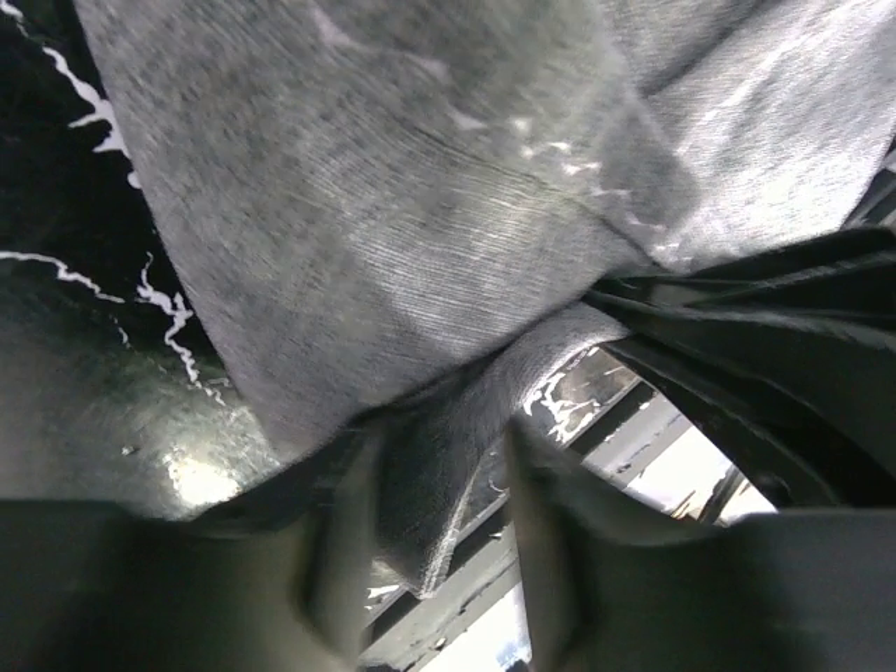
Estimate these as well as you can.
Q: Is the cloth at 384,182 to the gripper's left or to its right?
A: Left.
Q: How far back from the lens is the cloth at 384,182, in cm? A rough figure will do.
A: About 10 cm.
